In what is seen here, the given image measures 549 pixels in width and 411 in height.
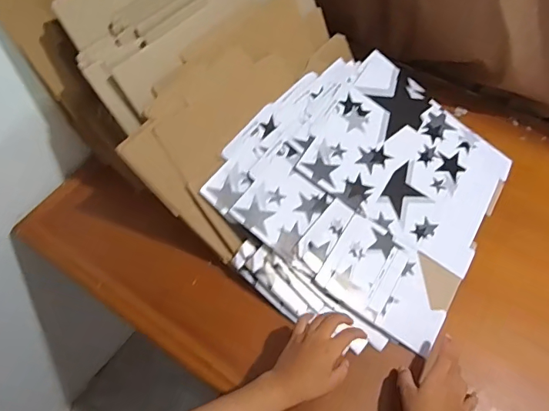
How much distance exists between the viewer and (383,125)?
788 millimetres

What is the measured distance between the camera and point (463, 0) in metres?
0.738

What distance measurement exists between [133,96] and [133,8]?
13.0 cm

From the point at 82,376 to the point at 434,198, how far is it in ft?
3.892

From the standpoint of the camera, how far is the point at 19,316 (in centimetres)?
110.1

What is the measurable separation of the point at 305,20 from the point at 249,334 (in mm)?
559

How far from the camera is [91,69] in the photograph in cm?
61.7

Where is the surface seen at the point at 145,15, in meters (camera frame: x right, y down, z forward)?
(-0.190, -0.281, 0.647)

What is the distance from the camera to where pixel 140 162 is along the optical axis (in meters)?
0.639

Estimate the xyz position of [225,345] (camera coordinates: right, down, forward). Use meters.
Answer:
(-0.074, 0.215, 0.671)

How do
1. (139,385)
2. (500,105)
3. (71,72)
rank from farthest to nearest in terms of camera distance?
1. (139,385)
2. (500,105)
3. (71,72)

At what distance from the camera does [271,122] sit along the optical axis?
74.5cm

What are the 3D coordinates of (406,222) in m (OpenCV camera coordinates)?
(0.221, 0.029, 0.730)

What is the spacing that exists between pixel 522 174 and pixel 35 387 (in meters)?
1.290

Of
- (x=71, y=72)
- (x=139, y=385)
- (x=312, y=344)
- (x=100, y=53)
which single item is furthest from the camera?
(x=139, y=385)

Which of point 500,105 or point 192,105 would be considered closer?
point 192,105

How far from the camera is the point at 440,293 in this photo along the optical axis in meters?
0.691

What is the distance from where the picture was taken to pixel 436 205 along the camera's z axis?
2.468 feet

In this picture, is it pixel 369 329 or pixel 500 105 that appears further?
pixel 500 105

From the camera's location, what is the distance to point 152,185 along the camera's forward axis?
65.5 cm

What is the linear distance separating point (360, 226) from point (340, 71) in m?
0.301

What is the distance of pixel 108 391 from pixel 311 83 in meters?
1.154
